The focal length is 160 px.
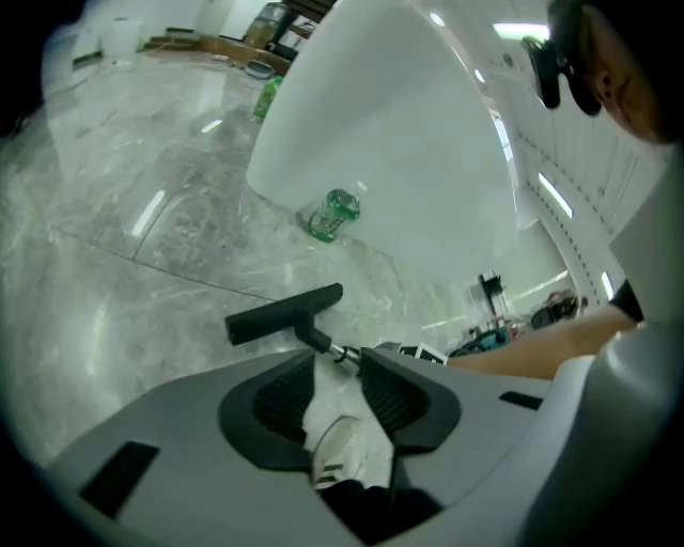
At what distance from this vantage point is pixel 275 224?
1.378ft

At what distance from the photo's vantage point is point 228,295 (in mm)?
281

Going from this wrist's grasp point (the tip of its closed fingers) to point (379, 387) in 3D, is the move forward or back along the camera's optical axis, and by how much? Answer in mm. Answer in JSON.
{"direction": "back", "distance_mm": 29}

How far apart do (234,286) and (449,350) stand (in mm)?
1079

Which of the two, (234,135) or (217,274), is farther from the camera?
(234,135)

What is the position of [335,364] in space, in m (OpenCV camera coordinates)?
(-0.017, 0.225, 0.359)

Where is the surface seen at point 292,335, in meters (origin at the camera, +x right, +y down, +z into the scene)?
(-0.108, 0.141, 0.331)

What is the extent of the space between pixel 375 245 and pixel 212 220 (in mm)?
569

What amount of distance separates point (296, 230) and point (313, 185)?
138 mm

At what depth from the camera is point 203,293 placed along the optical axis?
0.829ft

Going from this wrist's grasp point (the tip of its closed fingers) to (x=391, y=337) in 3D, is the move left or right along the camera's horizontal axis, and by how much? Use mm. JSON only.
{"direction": "right", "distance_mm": 165}

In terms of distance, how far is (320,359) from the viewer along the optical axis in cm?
34.3

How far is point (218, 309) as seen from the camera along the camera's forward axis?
0.26 m

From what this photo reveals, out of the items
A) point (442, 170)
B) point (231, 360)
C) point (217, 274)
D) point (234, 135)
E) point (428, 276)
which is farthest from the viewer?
point (428, 276)

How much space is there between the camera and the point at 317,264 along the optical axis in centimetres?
45.9

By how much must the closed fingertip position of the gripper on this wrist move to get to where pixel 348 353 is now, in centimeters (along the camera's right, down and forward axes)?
(0.7, 12.6, 22.3)

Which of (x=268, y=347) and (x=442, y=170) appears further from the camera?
(x=442, y=170)

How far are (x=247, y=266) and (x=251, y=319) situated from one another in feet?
0.43

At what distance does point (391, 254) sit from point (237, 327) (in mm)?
660

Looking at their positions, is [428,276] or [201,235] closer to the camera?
[201,235]

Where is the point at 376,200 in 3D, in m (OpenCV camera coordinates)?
(0.107, -0.221, 0.470)

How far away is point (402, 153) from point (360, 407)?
65.5 cm

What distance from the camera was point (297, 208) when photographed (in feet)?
1.58

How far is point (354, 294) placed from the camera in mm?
501

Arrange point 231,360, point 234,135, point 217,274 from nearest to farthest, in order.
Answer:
point 231,360 → point 217,274 → point 234,135

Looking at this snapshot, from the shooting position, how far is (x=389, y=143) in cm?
31.8

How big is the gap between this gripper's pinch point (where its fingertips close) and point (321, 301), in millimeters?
254
